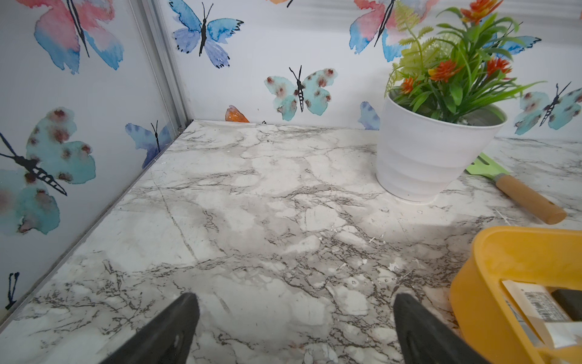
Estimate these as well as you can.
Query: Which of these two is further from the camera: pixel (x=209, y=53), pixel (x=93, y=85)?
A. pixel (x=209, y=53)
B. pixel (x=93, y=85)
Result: A. pixel (x=209, y=53)
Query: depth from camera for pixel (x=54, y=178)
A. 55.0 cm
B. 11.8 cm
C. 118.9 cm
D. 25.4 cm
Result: D. 25.4 cm
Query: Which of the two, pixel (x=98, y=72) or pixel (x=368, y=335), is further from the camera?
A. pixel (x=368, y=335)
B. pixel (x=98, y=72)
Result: B. pixel (x=98, y=72)
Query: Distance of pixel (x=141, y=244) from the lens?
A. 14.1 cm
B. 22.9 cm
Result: B. 22.9 cm
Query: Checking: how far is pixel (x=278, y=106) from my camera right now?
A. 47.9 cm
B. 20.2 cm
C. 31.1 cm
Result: A. 47.9 cm
